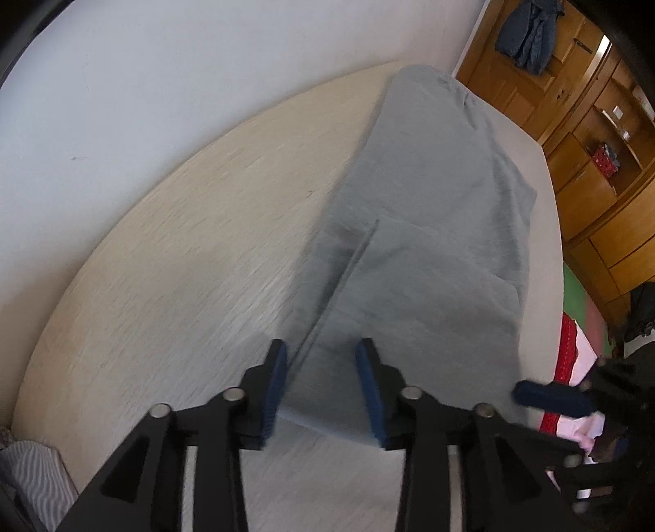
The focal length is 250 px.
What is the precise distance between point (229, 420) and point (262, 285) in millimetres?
100

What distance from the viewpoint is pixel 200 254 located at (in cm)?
16.0

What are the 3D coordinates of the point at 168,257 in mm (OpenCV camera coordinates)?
(-111, -14, 156)

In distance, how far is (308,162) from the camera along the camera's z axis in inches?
7.96

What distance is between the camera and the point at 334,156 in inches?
8.23

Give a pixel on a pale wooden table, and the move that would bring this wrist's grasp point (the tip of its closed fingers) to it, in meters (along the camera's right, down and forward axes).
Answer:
(184,245), offset (-0.100, -0.057, 0.030)

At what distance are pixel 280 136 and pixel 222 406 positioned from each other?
0.226m

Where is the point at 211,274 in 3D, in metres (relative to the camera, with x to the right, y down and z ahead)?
(-0.074, -0.001, 0.155)

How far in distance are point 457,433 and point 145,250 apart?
212 mm

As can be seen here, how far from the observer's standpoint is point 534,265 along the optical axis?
204 millimetres

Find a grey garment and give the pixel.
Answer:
(430,228)

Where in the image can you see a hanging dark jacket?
[528,32]

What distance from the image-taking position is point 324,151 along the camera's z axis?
0.688 ft

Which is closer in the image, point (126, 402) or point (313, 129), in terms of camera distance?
point (126, 402)

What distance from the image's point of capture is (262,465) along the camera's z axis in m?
0.116

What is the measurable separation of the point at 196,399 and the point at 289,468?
7.0 centimetres

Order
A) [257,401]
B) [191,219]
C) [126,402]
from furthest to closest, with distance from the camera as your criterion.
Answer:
[191,219]
[126,402]
[257,401]

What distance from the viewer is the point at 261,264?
0.163 metres

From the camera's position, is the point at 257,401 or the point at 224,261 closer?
the point at 257,401

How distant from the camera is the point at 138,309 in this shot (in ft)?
0.457
